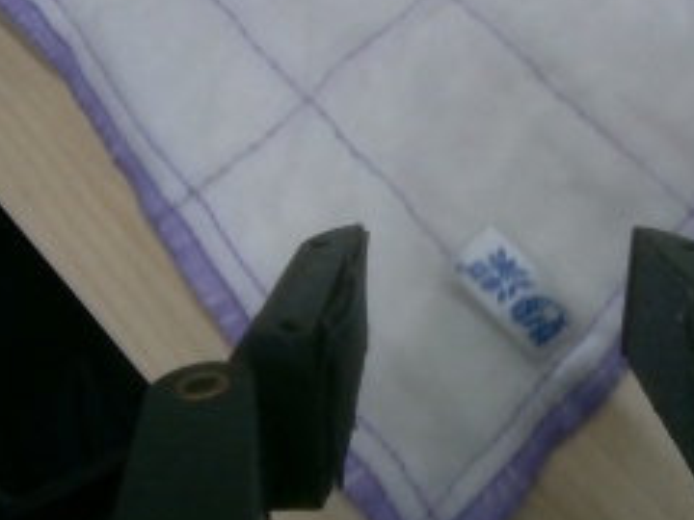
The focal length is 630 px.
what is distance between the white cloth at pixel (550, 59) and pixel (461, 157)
about 3.3 centimeters
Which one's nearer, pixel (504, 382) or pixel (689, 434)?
pixel (689, 434)
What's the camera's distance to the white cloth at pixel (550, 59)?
about 14.2 centimeters
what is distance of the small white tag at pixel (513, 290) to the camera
about 12.7 centimeters
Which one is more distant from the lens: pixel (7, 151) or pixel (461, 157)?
pixel (7, 151)
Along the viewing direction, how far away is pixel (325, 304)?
about 7.8 centimeters
